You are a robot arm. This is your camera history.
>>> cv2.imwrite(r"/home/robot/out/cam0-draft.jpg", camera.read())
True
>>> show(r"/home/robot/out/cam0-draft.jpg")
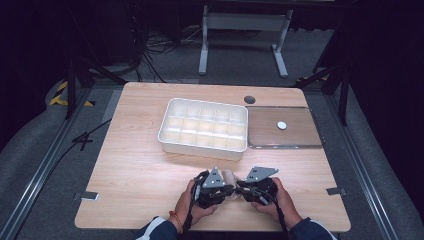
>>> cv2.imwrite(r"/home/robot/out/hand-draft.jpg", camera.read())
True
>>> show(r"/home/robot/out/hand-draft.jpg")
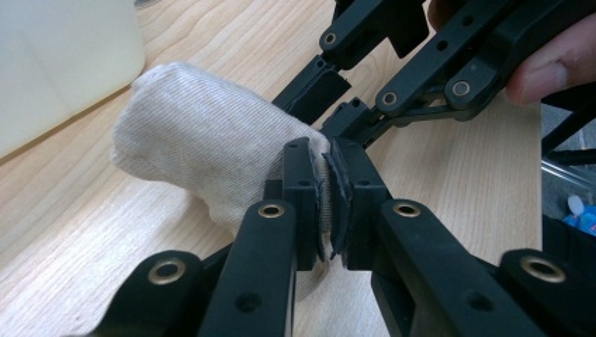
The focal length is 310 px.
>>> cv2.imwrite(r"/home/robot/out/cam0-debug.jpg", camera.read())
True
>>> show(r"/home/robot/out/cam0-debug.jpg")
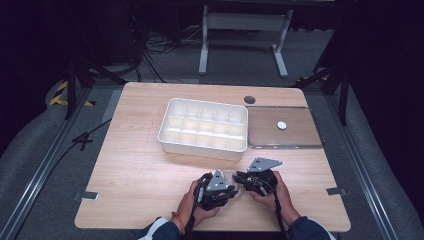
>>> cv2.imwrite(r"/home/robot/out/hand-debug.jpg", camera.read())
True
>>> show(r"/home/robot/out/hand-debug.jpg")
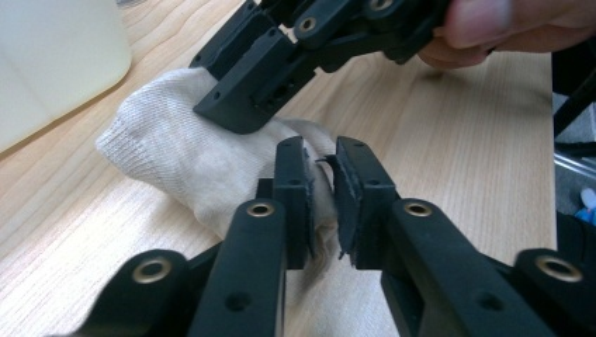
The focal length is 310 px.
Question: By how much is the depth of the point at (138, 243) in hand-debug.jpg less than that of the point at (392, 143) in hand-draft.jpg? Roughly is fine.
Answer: 5 cm

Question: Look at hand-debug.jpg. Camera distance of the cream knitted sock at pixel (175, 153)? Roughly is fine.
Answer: 9 cm

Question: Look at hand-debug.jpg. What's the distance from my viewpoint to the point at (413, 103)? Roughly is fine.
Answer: 18 cm

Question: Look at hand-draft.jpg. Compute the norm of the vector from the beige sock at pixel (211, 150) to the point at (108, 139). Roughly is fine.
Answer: 9 cm

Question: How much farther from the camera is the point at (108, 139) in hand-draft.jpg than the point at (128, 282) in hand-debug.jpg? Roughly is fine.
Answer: 9 cm

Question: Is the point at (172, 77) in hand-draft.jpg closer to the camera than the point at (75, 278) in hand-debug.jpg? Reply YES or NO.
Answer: YES

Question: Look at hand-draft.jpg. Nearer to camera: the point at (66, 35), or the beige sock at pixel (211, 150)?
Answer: the beige sock at pixel (211, 150)

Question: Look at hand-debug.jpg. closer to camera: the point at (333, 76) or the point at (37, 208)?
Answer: the point at (37, 208)

